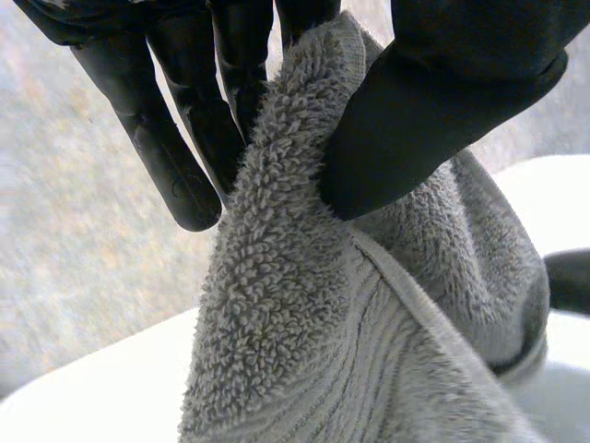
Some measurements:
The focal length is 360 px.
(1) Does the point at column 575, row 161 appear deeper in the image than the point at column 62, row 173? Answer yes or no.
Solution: yes
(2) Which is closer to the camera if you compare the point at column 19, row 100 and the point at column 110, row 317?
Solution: the point at column 19, row 100
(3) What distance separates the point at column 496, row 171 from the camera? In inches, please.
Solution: approx. 33.4 inches
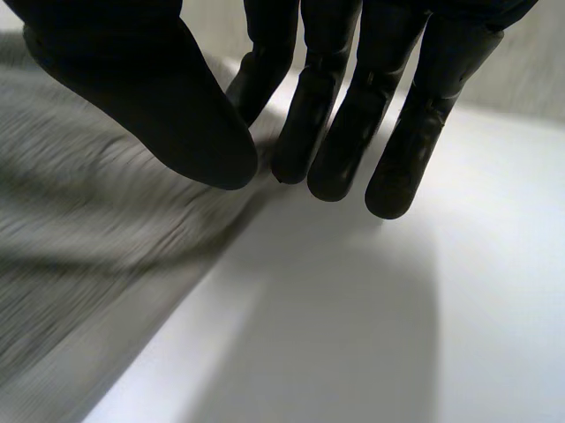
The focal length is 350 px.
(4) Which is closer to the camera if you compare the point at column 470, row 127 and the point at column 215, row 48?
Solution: the point at column 470, row 127
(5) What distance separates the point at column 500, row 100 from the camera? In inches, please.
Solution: approx. 22.1 inches
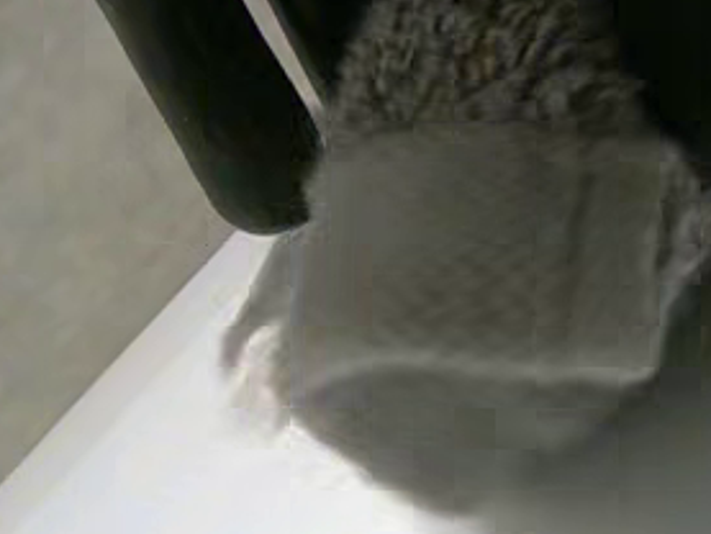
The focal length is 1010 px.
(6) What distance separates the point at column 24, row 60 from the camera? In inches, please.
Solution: approx. 24.8 inches
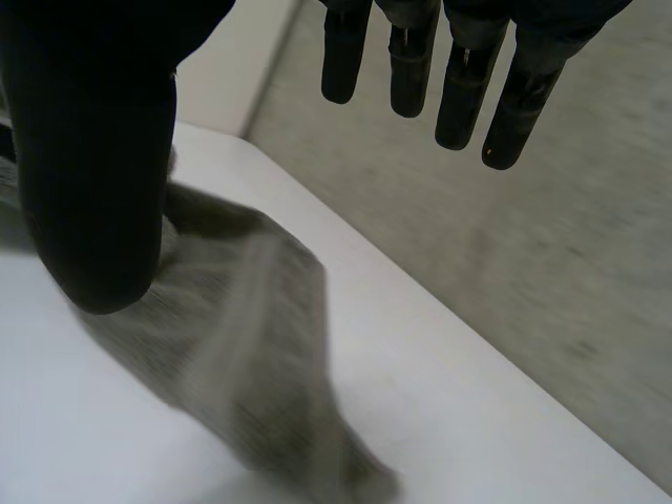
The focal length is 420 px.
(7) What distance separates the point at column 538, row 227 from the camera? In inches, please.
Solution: approx. 21.5 inches
